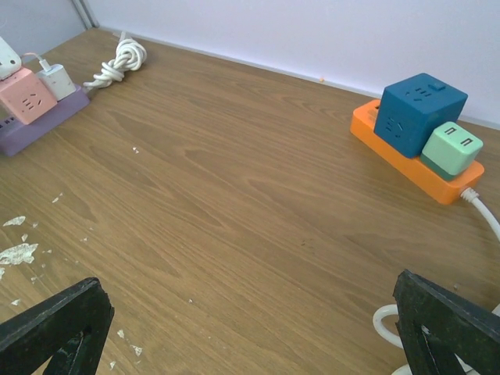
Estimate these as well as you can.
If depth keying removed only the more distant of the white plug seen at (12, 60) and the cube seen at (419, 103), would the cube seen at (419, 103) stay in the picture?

yes

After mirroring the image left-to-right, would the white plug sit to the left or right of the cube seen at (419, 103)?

right

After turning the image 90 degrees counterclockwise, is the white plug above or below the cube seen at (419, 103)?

below

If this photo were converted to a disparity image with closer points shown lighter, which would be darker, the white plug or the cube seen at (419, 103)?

the white plug

